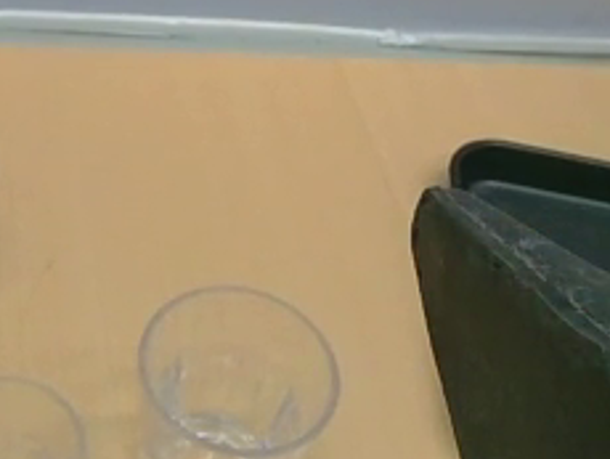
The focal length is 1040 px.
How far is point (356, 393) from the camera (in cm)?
53.1
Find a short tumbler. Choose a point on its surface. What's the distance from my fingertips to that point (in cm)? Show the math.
Where the fingertips would meet: at (130, 208), depth ≈ 14.9 cm
Short tumbler: at (237, 370), depth ≈ 46.9 cm
Forward = object depth - fingertip depth = 46.9 - 14.9 = 32.0 cm
Right of the fingertips ≈ 3.6 cm
Down from the fingertips ≈ 10.8 cm
Straight-line distance = sqrt(forward^2 + right^2 + down^2) = sqrt(32.0^2 + 3.6^2 + 10.8^2) = 34.0 cm
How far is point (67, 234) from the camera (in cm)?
58.6
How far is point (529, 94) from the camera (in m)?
0.754
